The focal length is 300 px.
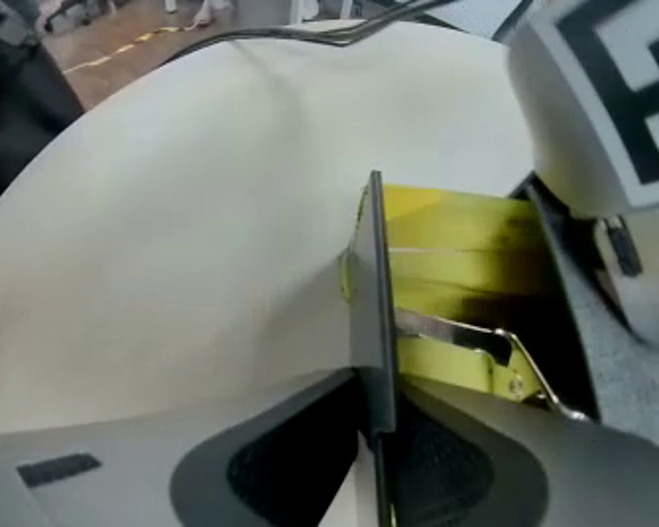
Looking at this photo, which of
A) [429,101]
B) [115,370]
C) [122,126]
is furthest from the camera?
[429,101]

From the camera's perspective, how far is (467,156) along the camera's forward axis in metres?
0.184

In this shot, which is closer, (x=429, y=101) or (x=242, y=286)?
(x=242, y=286)

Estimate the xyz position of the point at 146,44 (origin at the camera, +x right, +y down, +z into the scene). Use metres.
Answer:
(-1.204, -1.302, 1.431)

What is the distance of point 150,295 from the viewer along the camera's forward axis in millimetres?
126

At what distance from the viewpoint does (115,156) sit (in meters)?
0.152

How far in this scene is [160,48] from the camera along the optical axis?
142.1 centimetres

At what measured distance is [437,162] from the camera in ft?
0.584

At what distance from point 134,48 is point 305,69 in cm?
206.1

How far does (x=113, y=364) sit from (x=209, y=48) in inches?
9.20

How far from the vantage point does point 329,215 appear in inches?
6.00

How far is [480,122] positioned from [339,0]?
262.0 cm

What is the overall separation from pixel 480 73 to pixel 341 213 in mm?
242

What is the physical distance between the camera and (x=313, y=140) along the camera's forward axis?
0.567ft

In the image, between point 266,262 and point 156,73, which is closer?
point 266,262

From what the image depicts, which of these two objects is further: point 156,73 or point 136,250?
point 156,73

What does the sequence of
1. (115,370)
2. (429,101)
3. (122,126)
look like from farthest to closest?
(429,101)
(122,126)
(115,370)

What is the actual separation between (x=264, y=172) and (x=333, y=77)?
108 millimetres

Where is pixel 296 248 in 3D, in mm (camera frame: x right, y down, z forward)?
(-16, -7, 143)

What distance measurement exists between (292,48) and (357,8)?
247.1 cm

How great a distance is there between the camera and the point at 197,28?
1544 mm

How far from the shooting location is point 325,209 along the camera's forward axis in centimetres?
15.4

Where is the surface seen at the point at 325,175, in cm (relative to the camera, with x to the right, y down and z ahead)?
(-0.3, -4.9, 16.2)
